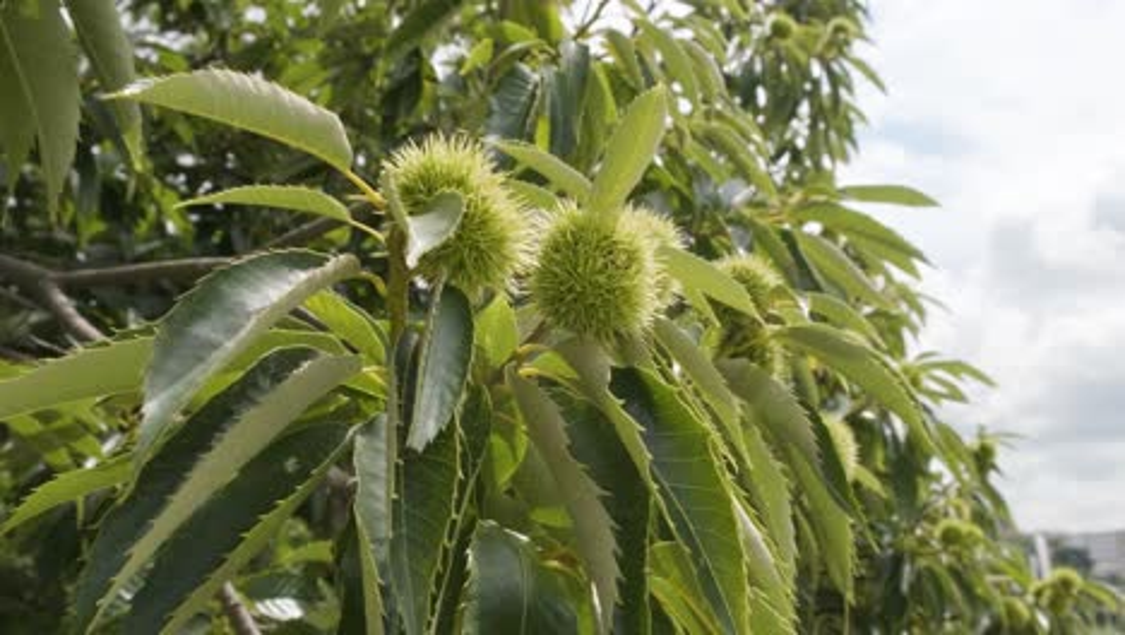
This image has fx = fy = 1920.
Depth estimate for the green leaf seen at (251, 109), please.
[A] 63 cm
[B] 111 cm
[A]
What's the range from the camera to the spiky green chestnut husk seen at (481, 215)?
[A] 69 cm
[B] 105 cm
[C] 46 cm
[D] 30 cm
[A]
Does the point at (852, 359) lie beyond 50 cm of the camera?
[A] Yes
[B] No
[A]
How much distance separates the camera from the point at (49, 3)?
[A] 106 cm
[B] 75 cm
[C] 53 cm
[B]
